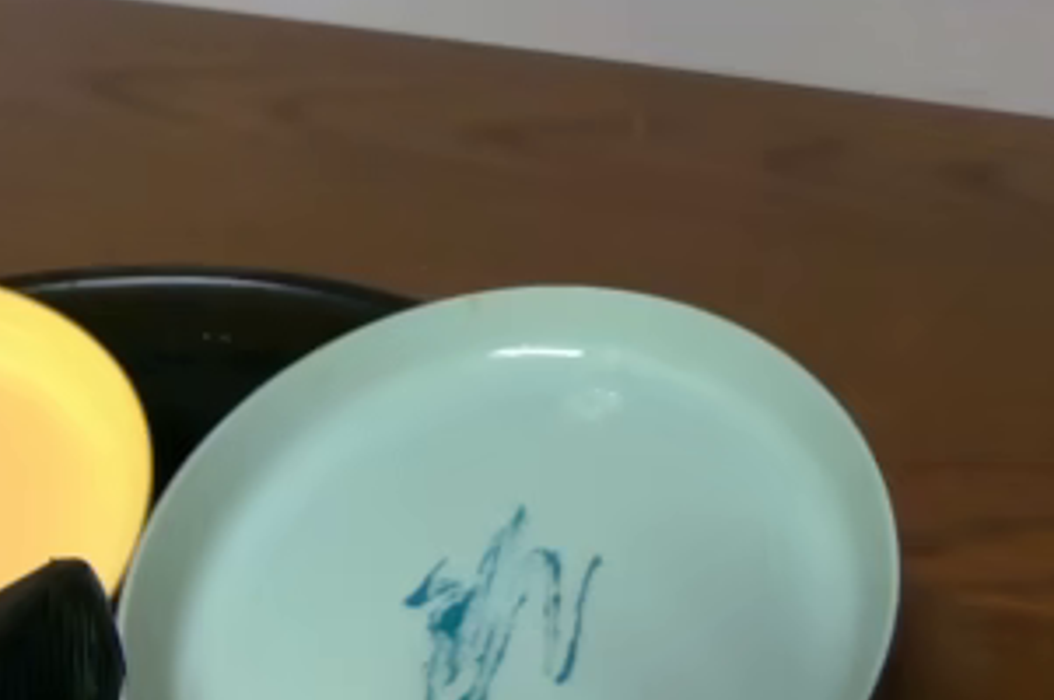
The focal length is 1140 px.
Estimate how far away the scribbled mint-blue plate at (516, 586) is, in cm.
26.3
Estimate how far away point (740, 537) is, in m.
0.29
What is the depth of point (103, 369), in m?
0.31
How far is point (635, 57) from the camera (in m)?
0.61
